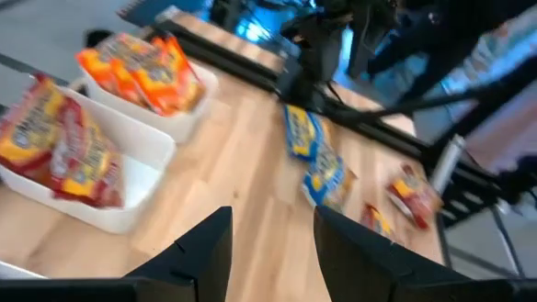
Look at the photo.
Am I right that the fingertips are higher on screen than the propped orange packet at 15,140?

No.

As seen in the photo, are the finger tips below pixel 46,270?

No.

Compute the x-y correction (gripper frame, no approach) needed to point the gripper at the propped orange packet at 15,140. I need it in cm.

It's 26.7 cm to the left and 2.8 cm down in the gripper's frame.

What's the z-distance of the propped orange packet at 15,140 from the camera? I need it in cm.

Looks like 32.7 cm.

